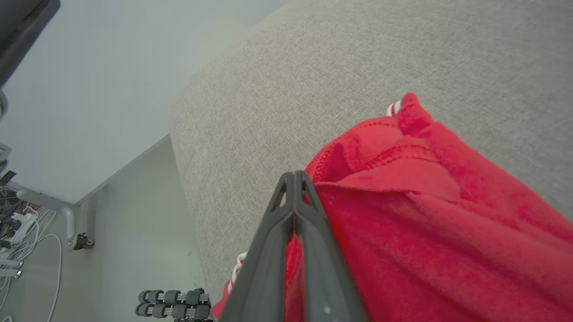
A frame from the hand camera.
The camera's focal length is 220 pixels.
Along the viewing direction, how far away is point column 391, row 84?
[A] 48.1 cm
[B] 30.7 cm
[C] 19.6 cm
[C] 19.6 cm
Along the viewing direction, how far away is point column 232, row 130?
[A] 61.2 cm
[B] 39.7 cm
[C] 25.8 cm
[C] 25.8 cm
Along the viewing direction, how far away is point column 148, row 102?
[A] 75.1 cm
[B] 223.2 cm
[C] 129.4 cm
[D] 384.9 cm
[A] 75.1 cm
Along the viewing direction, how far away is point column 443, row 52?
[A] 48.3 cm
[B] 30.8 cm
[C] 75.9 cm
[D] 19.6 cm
[D] 19.6 cm
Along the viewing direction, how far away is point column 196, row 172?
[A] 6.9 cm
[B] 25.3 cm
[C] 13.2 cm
[B] 25.3 cm
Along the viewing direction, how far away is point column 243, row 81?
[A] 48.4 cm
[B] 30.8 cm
[B] 30.8 cm
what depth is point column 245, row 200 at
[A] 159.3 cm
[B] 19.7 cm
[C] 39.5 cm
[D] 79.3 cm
[B] 19.7 cm
